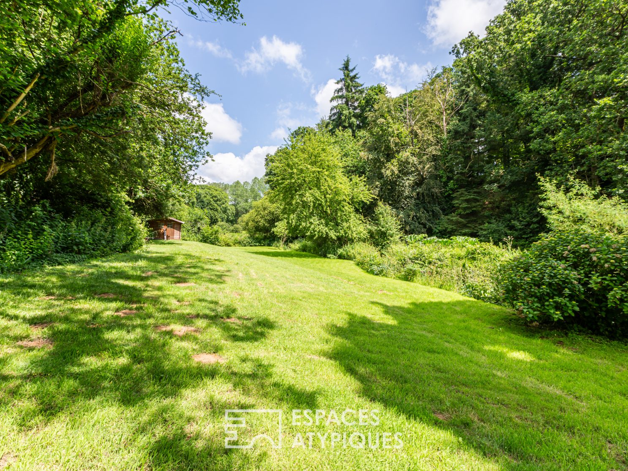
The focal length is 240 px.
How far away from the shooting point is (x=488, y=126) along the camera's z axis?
1874 centimetres

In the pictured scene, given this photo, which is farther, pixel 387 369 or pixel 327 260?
pixel 327 260

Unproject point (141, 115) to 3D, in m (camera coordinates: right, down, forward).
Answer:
(-5.09, -3.53, 7.18)

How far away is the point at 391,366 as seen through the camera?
3.27 meters

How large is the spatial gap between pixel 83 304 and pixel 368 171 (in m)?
24.1

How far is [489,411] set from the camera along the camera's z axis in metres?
2.50

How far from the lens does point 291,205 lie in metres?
19.3

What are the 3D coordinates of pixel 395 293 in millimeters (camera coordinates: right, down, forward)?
(2843, 2031, 8564)

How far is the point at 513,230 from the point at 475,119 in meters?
10.3

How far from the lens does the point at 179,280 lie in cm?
602

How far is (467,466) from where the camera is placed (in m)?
1.79

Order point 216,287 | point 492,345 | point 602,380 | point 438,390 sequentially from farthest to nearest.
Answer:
point 216,287
point 492,345
point 602,380
point 438,390

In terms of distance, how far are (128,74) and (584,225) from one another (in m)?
13.5

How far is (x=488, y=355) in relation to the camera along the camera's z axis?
4111 millimetres

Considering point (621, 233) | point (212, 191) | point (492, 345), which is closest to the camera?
point (492, 345)

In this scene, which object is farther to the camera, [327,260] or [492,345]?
[327,260]

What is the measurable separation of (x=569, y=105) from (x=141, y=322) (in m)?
21.4

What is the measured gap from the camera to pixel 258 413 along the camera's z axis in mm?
2057

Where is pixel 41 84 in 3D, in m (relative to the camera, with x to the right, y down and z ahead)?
(-5.95, -3.30, 5.31)

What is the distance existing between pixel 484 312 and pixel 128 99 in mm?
11357

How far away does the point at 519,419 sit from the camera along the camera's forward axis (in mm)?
2437

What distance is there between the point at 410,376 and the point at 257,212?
3435 centimetres

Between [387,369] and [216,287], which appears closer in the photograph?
[387,369]
